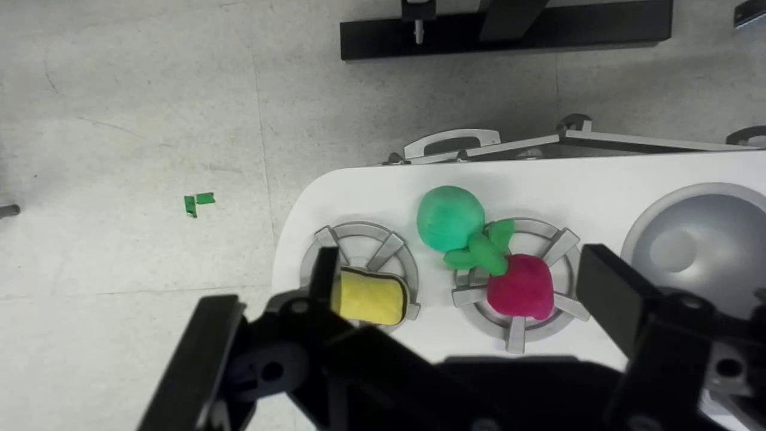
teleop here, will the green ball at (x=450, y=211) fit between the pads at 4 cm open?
No.

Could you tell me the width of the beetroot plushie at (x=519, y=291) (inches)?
~2.4 in.

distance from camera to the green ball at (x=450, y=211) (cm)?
~43.5 cm.

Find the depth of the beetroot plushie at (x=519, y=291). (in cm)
~42.7 cm.

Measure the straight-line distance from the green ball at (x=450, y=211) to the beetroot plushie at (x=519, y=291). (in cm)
~10.2 cm.

